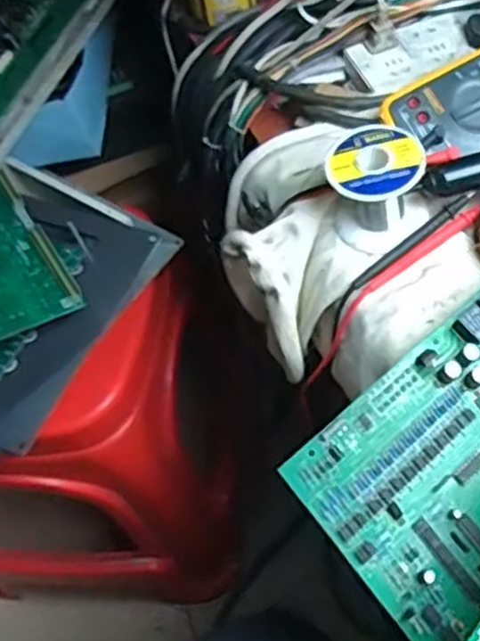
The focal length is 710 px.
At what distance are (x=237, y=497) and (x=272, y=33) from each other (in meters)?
0.62

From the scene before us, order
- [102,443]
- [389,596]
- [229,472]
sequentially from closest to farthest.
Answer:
1. [389,596]
2. [102,443]
3. [229,472]

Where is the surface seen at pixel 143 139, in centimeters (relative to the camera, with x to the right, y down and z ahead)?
(-12.0, -22.7, 88.2)

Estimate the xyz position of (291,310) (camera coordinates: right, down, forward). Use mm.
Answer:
(38, -8, 525)

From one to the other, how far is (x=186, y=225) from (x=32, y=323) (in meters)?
0.34

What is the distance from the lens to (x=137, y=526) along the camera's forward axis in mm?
897

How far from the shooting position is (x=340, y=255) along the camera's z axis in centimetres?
49.7

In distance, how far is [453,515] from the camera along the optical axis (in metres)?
0.39

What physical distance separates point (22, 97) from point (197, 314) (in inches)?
12.87

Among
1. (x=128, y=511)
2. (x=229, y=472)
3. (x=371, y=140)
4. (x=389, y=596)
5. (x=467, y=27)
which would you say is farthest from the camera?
(x=229, y=472)

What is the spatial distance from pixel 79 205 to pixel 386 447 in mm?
457

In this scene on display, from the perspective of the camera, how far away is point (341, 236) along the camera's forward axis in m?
0.50

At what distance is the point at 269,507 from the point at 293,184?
59.8 centimetres

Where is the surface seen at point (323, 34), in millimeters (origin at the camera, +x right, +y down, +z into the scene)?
(71, -245, 579)

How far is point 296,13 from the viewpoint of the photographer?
0.58 meters

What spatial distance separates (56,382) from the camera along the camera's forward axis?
647mm

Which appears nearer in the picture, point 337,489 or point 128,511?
point 337,489

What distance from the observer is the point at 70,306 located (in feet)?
2.08

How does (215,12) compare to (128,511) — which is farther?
(128,511)

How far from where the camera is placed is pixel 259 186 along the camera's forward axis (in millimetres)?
567

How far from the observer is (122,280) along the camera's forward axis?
684 millimetres

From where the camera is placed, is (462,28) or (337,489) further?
(462,28)

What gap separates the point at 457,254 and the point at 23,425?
38.1 cm
